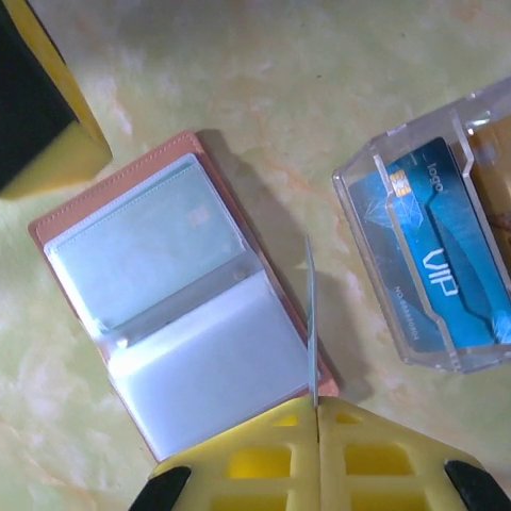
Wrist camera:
[request] How far away from the viewer does the card holder at (159, 263) sit in centimeters?
[reply] 21.1cm
[request] The teal credit card at (466, 292), length end to end in centimeters?
[reply] 8.7cm
